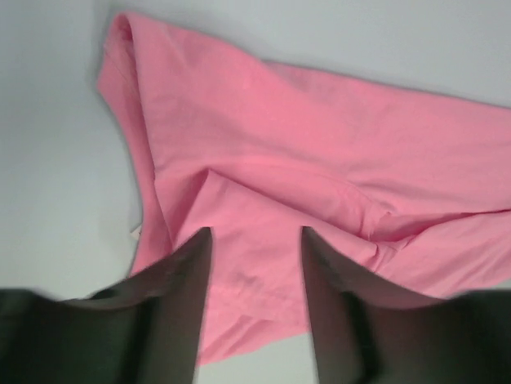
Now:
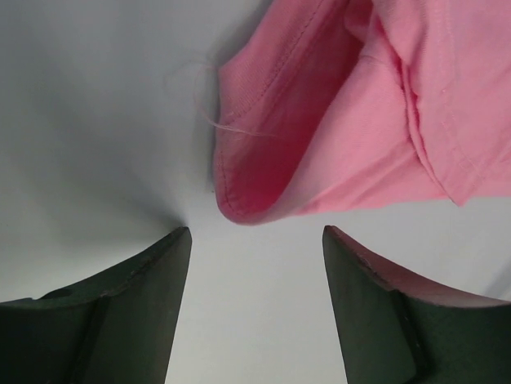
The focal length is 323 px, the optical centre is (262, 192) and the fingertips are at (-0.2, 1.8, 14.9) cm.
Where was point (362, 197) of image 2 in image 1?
[231, 350]
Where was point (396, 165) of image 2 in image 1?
[247, 327]
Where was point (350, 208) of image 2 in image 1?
[225, 358]
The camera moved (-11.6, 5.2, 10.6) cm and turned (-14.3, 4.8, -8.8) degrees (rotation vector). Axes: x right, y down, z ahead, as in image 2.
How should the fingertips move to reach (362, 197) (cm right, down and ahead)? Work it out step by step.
Same point in image 1: (231, 350)
Lens distortion: small
With the camera's turn undone = (231, 350) rotated by (14.3, -4.8, 8.8) degrees = (191, 253)
Shift in x = 191 - 362 = -171 px
Pixels from centre = 191 - 262 = -71 px
Depth = (focal length * move right - pixels from centre * move ahead) / shift = (323 * (-11.6) - (-71) * 10.6) / (-171) = (-3746.8 - (-752.6)) / (-171) = -2994.2 / (-171) = 17.5 cm
Right of the camera = (x - centre x) * depth / focal length = (362 - 262) * 17.5 / 323 = 5.4 cm
Down from the camera = (y - centre y) * depth / focal length = (197 - 192) * 17.5 / 323 = 0.3 cm
Offset = (right, down, depth) - fingertips = (5.4, 0.3, 17.5) - (-0.2, 1.8, 14.9) = (5.6, -1.5, 2.6) cm
Between the fingers? no
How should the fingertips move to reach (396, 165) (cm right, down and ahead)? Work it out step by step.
Same point in image 1: (247, 327)
Lens distortion: small
With the camera's turn undone = (247, 327) rotated by (14.3, -4.8, 8.8) degrees = (208, 235)
Shift in x = 208 - 396 = -188 px
Pixels from centre = 208 - 262 = -54 px
Depth = (focal length * move right - pixels from centre * move ahead) / shift = (323 * (-11.6) - (-54) * 10.6) / (-188) = (-3746.8 - (-572.4)) / (-188) = -3174.4 / (-188) = 16.9 cm
Right of the camera = (x - centre x) * depth / focal length = (396 - 262) * 16.9 / 323 = 7.0 cm
Down from the camera = (y - centre y) * depth / focal length = (165 - 192) * 16.9 / 323 = -1.4 cm
Offset = (right, down, depth) - fingertips = (7.0, -1.4, 16.9) - (-0.2, 1.8, 14.9) = (7.2, -3.2, 2.0) cm
Between the fingers? no
